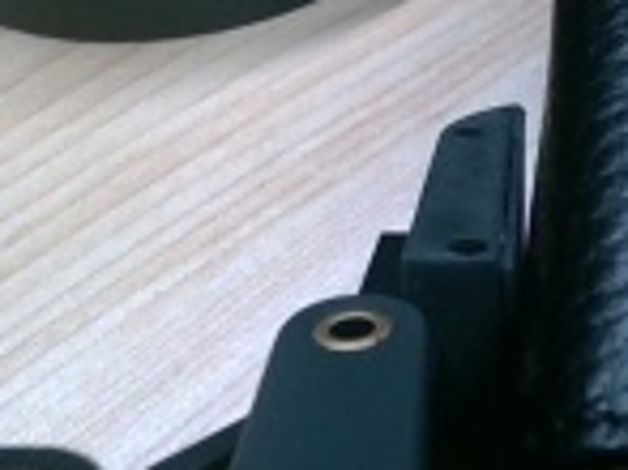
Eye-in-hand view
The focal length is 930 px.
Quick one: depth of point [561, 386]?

7.0cm

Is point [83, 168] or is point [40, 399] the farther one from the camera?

point [83, 168]

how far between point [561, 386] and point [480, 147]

3.3cm

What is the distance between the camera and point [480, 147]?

9.6cm

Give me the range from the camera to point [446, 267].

7.6cm

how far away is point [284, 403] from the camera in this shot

6.7cm

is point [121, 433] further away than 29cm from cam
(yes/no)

no

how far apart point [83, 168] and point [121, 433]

6.1cm

